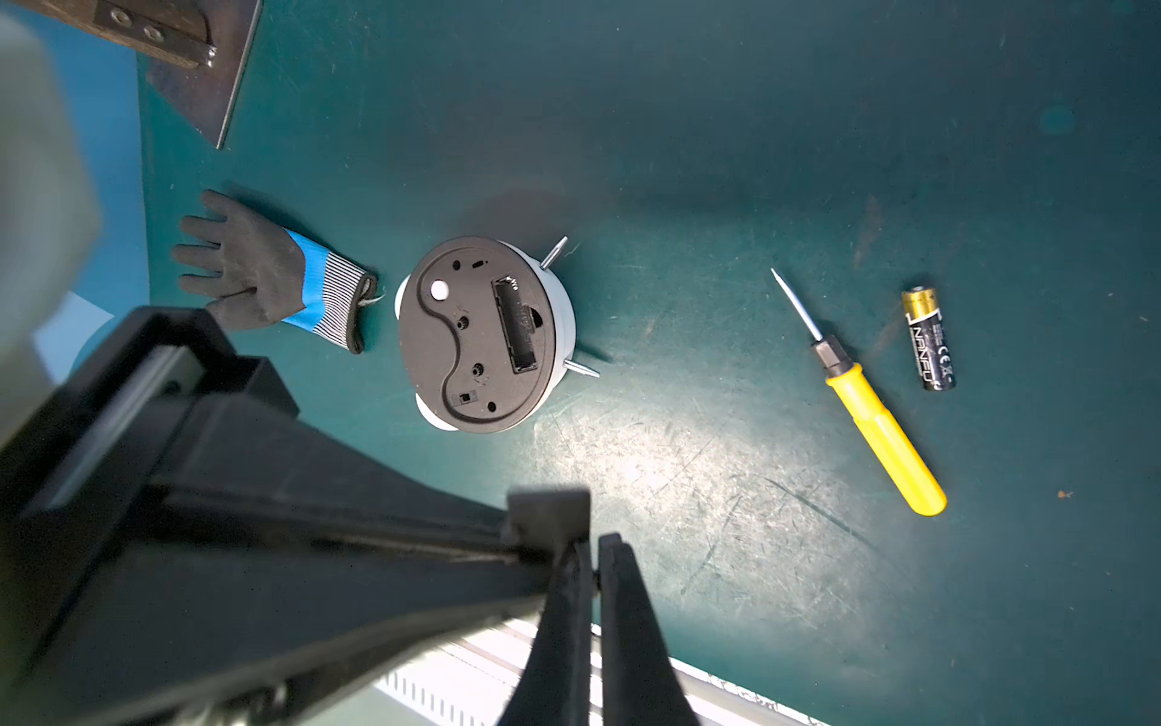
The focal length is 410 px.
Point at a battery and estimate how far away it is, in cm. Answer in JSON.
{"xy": [921, 304], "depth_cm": 21.1}
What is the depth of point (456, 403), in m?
0.275
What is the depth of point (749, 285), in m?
0.247
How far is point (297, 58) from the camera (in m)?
0.366
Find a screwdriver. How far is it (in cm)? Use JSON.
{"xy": [880, 429], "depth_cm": 21.7}
